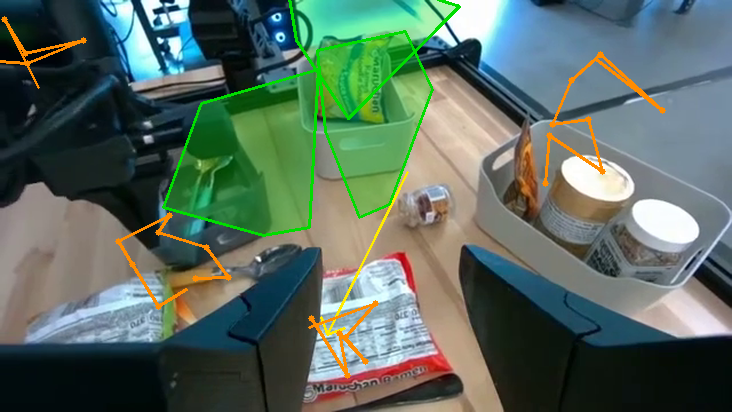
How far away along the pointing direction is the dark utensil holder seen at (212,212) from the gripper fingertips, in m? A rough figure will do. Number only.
0.25
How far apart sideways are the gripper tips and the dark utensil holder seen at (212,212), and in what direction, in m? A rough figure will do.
0.16 to the left
